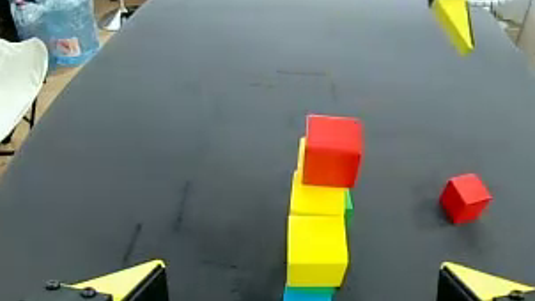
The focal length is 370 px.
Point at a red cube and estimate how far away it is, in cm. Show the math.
Position in the image: (332, 158)
Edge pixels: (331, 184), (335, 117)
Apparent size = sqrt((335 - 331)^2 + (184 - 117)^2) = 67 px
Actual size ≈ 3.9 cm
Depth = focal length * actual size / apparent size = 370 * 3.9 / 67 = 21.5 cm
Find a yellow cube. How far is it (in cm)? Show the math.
Position in the image: (316, 238)
Edge pixels: (287, 250), (346, 250)
Apparent size = 346 - 287 = 59 px
Actual size ≈ 3.0 cm
Depth = focal length * actual size / apparent size = 370 * 3.0 / 59 = 18.8 cm
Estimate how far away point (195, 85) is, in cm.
43.3
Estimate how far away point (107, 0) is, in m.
2.465
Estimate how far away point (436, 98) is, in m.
0.446
